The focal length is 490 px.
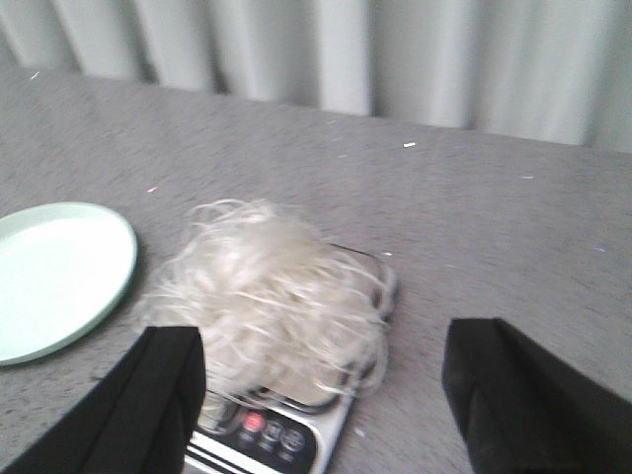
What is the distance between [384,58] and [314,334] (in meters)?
0.438

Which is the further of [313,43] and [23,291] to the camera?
[313,43]

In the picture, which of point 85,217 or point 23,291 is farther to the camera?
point 85,217

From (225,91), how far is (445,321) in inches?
19.61

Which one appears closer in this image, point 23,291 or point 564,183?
point 23,291

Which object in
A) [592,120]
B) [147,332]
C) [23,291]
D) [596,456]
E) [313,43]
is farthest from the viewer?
[313,43]

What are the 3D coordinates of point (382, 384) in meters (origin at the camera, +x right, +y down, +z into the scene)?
(0.053, 0.121, 0.371)

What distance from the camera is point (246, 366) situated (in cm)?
31.5

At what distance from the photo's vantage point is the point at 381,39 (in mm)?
617

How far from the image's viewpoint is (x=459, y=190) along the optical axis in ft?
1.726

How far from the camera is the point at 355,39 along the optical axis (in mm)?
607

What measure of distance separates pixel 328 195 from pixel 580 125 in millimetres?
320

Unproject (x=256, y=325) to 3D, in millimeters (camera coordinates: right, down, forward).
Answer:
(-37, 65, 317)

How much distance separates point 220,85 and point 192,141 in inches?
6.78

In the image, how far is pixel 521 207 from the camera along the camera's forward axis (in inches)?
19.76

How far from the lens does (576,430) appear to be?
0.234 ft

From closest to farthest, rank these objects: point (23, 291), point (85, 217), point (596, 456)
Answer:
point (596, 456) → point (23, 291) → point (85, 217)

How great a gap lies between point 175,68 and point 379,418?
591mm

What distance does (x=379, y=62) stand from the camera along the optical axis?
63.8 centimetres

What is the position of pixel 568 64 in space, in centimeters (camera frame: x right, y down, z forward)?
(28.3, -17.8, 54.4)

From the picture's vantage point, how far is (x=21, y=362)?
0.391 metres

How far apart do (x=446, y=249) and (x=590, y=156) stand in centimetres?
23.2

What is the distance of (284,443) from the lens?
32.2 centimetres
